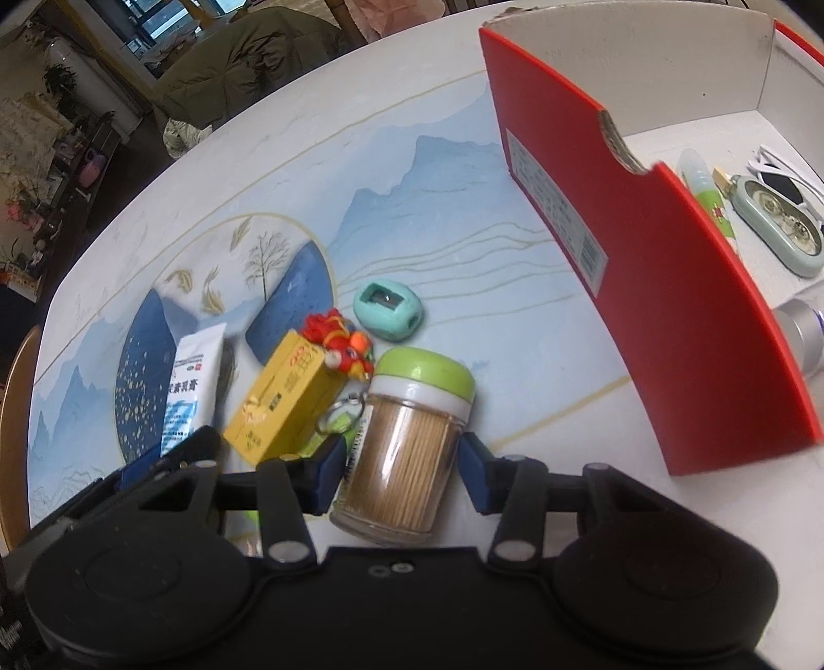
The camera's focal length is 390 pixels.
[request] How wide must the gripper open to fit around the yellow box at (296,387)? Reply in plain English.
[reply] A gripper closing on the yellow box at (296,387) needs an opening of about 4.0 cm.
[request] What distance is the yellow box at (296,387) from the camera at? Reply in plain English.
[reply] Relative to the camera, the yellow box at (296,387) sits at a depth of 18.8 cm.
